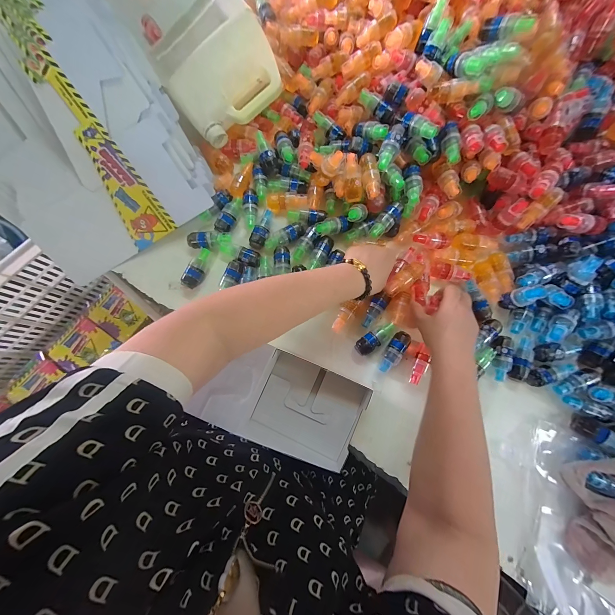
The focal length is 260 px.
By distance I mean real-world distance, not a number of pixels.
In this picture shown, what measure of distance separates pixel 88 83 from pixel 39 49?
6.3 centimetres

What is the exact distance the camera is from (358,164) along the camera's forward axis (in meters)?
0.459

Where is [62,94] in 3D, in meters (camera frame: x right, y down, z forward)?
(-0.363, -0.315, 0.389)

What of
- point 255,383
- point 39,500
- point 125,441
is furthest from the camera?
point 255,383

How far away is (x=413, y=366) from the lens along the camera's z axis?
1.471 ft

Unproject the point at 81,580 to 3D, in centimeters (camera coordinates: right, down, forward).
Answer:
(-12.4, 15.0, 14.4)

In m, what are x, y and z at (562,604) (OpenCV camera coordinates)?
(0.373, 0.435, 0.384)

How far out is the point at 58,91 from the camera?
0.388m

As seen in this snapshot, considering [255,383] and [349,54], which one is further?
[349,54]

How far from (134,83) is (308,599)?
26.24 inches

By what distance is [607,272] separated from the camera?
17.25 inches

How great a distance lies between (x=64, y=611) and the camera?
134 millimetres

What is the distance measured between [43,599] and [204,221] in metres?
0.485

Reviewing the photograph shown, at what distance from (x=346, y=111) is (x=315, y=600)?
0.685 meters

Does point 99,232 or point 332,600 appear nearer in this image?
point 332,600

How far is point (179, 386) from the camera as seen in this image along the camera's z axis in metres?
0.224

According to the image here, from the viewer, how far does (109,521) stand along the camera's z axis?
167mm

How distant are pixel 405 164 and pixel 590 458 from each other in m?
0.570

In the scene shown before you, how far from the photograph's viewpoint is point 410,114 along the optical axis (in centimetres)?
44.0

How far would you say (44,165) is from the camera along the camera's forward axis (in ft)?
1.390

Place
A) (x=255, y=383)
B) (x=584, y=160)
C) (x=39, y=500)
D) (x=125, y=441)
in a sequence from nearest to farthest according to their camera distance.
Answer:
(x=39, y=500), (x=125, y=441), (x=255, y=383), (x=584, y=160)

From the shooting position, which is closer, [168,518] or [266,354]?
[168,518]

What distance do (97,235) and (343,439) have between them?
572mm
